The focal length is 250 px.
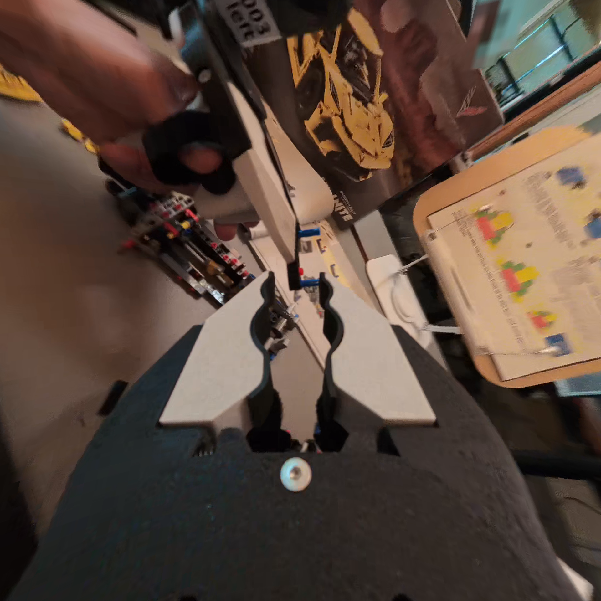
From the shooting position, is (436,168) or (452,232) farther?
(452,232)

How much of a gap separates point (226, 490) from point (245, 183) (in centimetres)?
13.9

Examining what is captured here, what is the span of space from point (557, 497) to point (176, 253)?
5.196 m

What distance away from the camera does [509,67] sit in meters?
3.362

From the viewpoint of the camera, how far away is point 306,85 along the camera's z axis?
1.349 feet

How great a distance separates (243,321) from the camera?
9.6 cm

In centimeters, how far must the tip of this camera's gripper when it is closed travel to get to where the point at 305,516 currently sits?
12.0

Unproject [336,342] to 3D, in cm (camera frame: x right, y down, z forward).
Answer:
(1.3, 1.5, 9.3)

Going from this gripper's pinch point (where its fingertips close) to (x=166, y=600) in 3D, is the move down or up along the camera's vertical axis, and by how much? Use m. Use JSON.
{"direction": "down", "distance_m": 0.058}

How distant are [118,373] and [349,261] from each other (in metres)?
0.386

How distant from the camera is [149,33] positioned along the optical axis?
329mm

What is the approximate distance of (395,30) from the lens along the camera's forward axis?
32.9 centimetres

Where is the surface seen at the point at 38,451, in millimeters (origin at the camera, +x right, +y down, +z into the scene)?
(-161, 93, 156)

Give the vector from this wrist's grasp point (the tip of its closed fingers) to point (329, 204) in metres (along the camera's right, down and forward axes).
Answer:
(0.050, -0.147, 0.276)

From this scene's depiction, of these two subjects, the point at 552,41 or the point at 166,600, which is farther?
the point at 552,41

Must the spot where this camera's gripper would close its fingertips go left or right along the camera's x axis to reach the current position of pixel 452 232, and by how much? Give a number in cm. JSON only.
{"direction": "right", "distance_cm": 24.3}

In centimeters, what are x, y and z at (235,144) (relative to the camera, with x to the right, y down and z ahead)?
(-3.4, -8.3, 13.4)

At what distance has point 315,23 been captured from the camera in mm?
163

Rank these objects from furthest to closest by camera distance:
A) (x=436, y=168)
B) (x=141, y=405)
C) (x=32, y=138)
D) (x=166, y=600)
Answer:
1. (x=436, y=168)
2. (x=32, y=138)
3. (x=141, y=405)
4. (x=166, y=600)

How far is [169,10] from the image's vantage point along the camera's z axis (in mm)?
156

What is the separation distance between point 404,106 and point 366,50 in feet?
0.306

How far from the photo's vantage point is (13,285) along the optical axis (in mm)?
172

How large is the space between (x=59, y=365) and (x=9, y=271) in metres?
0.073

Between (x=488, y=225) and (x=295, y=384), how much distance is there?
372 millimetres

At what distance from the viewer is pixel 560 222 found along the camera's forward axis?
355 millimetres

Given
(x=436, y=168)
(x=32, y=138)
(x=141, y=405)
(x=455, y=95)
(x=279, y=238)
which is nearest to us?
(x=141, y=405)

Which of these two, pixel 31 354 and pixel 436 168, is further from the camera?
pixel 436 168
